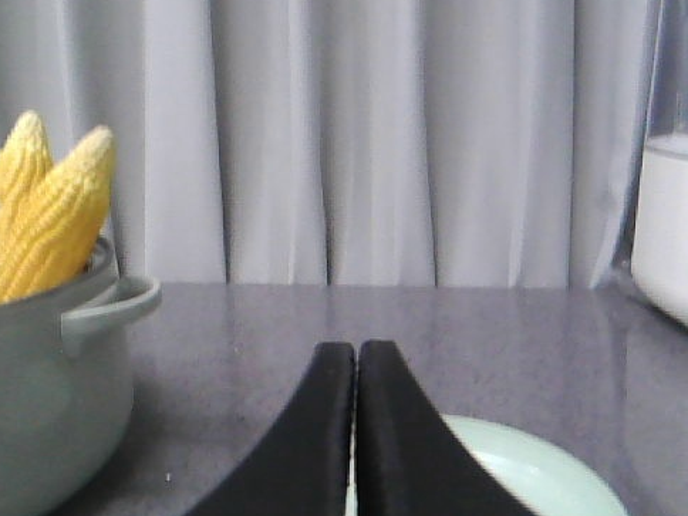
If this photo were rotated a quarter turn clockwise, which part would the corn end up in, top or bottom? top
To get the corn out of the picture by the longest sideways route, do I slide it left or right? right
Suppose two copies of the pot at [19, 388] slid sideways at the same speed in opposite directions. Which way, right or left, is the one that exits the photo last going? right
